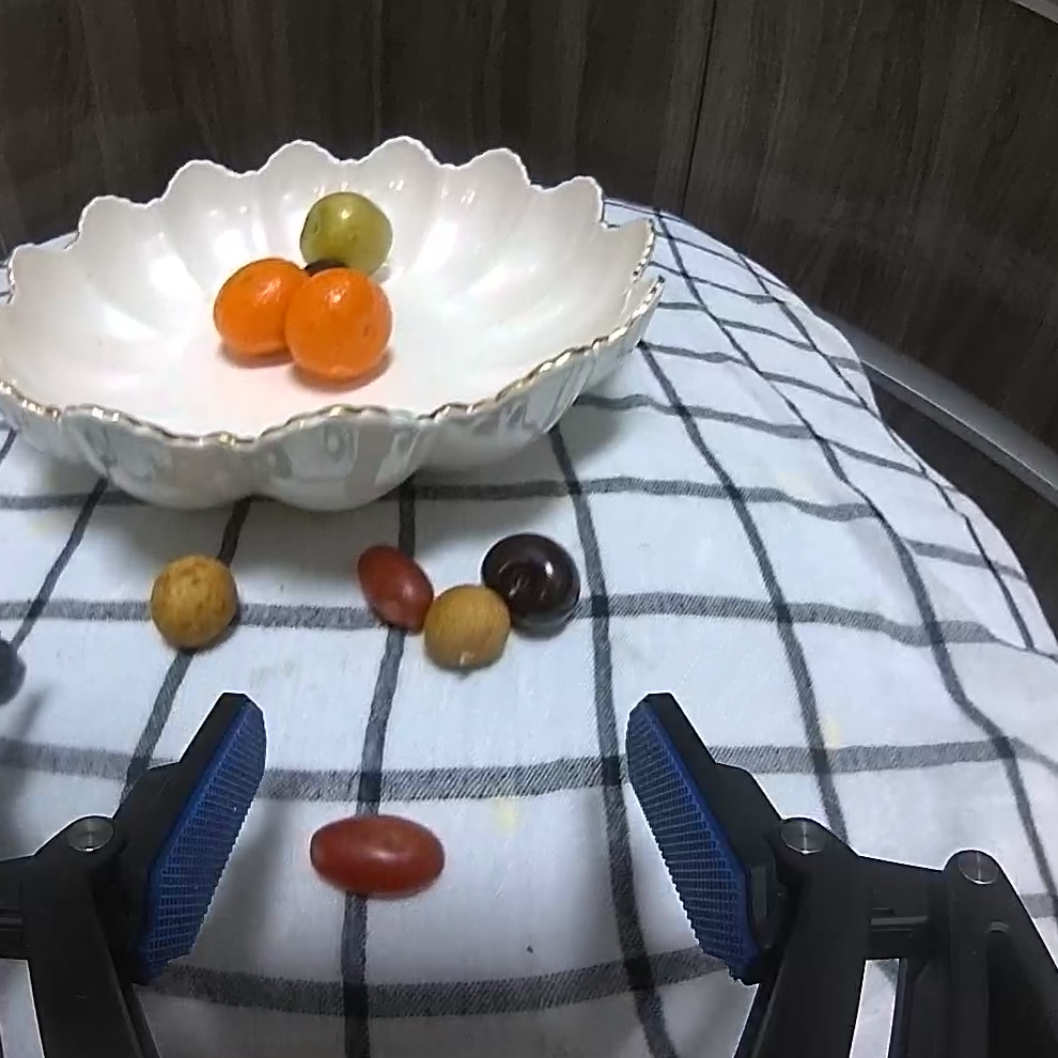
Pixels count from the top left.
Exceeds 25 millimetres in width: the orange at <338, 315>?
yes
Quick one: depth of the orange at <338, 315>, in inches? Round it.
approx. 10 inches
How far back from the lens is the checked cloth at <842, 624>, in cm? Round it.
approx. 18 centimetres
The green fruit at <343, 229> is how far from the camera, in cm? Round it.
approx. 30 centimetres
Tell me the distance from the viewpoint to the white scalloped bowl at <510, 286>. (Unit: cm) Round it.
approx. 31 centimetres
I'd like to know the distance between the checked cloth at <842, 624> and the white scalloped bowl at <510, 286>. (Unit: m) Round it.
approx. 0.22 metres
